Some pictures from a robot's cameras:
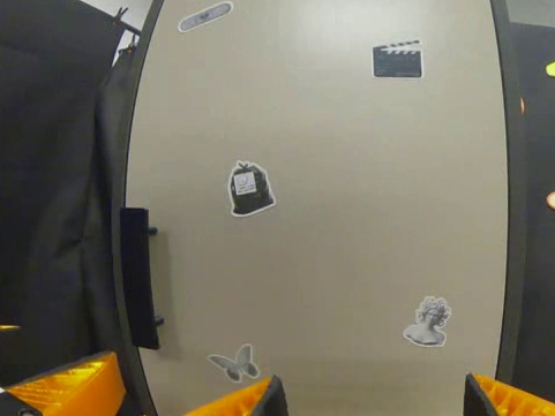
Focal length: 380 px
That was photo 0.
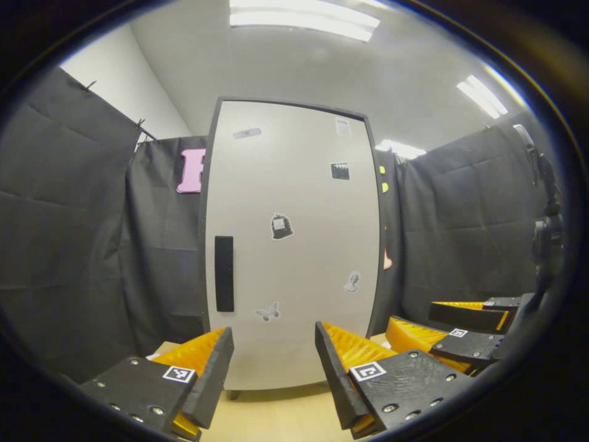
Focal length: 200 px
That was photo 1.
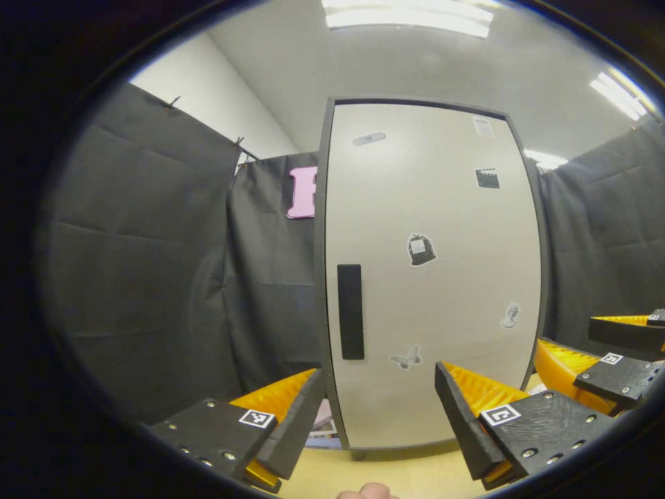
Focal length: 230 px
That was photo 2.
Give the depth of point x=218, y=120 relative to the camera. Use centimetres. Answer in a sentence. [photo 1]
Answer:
The distance between the lens and point x=218, y=120 is 36.9 centimeters.
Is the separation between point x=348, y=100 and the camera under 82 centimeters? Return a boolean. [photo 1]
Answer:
False
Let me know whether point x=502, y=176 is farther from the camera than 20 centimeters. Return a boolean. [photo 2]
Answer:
True
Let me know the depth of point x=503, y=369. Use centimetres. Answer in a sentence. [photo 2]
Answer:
The distance from the camera to point x=503, y=369 is 25.2 centimeters.
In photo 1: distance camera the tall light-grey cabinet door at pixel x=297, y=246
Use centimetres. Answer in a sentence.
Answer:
The tall light-grey cabinet door at pixel x=297, y=246 is at a depth of 37.5 centimeters.
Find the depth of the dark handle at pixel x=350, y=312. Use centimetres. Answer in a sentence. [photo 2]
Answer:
The distance from the camera to the dark handle at pixel x=350, y=312 is 30.1 centimeters.
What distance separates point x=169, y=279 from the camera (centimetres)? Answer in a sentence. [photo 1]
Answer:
From where the picture was taken, point x=169, y=279 is about 85.1 centimeters away.
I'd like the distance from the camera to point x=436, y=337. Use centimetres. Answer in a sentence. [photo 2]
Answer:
Point x=436, y=337 sits 28.4 centimeters from the camera.
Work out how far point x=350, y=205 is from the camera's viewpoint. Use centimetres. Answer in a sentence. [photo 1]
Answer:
Point x=350, y=205 has a depth from the camera of 41.1 centimeters.
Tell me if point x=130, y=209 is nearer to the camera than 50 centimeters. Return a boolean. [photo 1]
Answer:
False
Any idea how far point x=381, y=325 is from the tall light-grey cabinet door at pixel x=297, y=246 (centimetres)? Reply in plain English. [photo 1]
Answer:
Straight-line distance, point x=381, y=325 to the tall light-grey cabinet door at pixel x=297, y=246: 102.3 centimeters.
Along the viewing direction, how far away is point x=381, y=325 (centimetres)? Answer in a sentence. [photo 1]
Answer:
Point x=381, y=325 appears at a camera distance of 95.0 centimeters.
